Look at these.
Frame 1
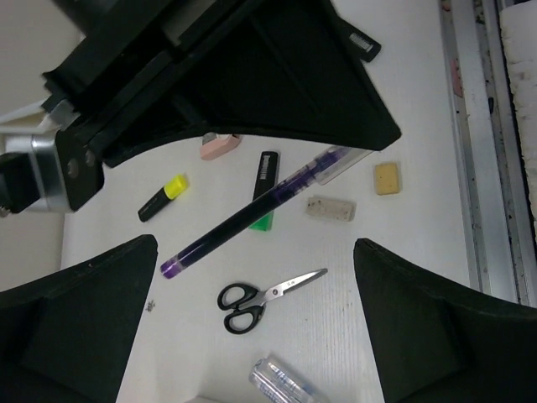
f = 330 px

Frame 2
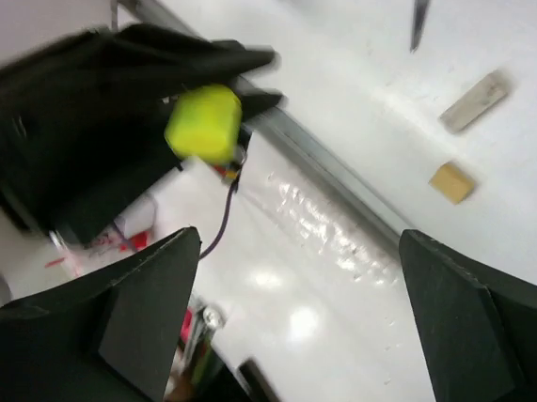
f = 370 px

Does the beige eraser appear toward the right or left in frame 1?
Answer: right
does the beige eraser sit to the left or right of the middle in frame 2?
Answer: right
